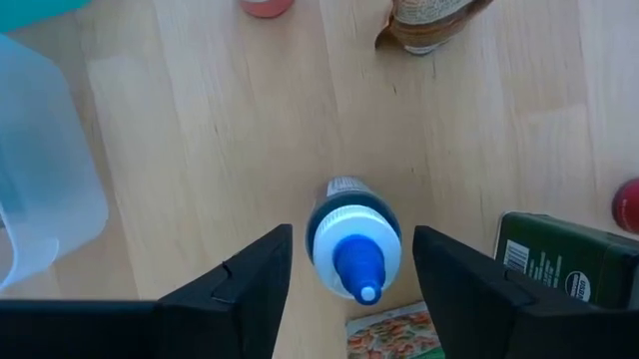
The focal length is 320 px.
**If I flick the green packet near [575, 257] sideways toward whichever left-or-right border of the image is closest, does it go right or left?
[A] left
[B] right**
[B] right

**Which way should I slide the picture under the crop box to centre the green packet near [575, 257], left or right?
[A] left
[B] right**
[A] left

